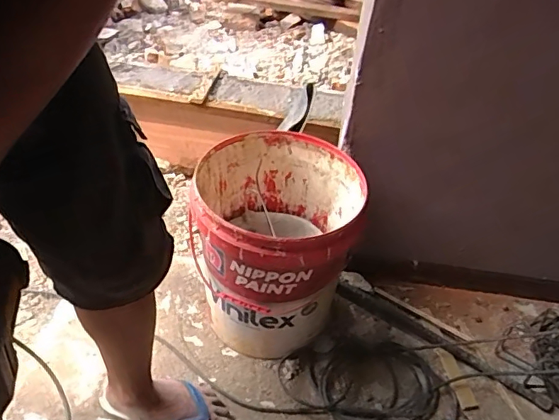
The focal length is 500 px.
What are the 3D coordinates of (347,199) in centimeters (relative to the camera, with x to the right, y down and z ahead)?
(13.5, -1.9, 99.3)

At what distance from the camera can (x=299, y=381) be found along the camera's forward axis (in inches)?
39.39

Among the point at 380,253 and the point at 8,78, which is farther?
the point at 380,253

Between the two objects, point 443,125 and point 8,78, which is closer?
point 8,78

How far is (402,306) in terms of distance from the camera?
1.18 meters

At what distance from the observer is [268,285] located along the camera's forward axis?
2.824ft

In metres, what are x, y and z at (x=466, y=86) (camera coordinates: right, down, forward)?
(0.413, -0.270, 1.124)

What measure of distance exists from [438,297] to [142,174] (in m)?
0.89

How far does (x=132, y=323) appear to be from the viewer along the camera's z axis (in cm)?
74.9

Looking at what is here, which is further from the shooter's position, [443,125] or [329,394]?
[443,125]

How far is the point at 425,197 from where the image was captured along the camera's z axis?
1.29 meters

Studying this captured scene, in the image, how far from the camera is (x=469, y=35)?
1084 millimetres

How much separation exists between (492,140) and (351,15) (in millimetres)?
1049

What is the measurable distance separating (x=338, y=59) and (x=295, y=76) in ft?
0.55

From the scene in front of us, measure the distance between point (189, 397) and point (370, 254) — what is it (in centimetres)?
67.5

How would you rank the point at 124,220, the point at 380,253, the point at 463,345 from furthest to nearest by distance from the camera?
the point at 380,253
the point at 463,345
the point at 124,220

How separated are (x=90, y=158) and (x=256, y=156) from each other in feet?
1.73

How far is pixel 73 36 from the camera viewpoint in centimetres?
40.0

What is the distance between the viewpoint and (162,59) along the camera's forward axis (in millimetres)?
1934

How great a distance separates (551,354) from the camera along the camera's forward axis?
1093 millimetres

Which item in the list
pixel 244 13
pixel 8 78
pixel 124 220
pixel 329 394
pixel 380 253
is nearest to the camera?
pixel 8 78

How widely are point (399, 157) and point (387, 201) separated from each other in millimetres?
124

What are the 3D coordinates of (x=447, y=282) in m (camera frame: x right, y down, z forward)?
(0.424, 0.185, 1.258)
